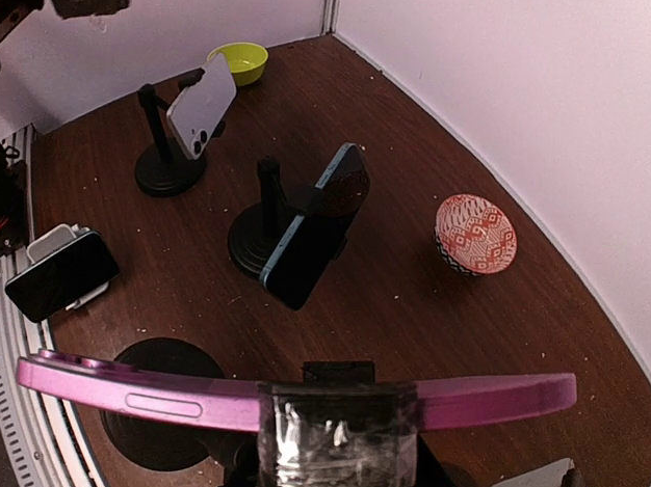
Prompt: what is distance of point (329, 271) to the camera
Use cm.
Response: 43.5 centimeters

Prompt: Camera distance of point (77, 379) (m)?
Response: 0.062 meters

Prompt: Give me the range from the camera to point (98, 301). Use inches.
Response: 15.0 inches

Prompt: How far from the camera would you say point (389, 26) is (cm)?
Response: 62.6 centimeters

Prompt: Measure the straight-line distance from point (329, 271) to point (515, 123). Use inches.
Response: 15.3 inches

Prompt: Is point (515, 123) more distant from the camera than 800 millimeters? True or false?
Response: False

